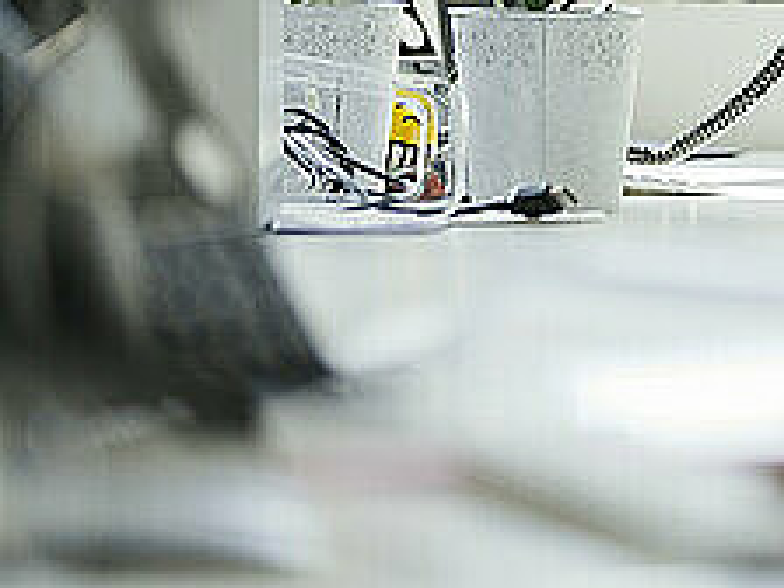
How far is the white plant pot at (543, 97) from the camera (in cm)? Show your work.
Endpoints: (586, 6), (584, 210)
Physical size ~ 13.3 cm
Size in the image = sqrt((586 - 584)**2 + (210 - 6)**2) = 204 px
Focal length ~ 7260 px
Distance = focal length * physical size / size in the image = 7260 * 13.3 / 204 = 473.3 cm
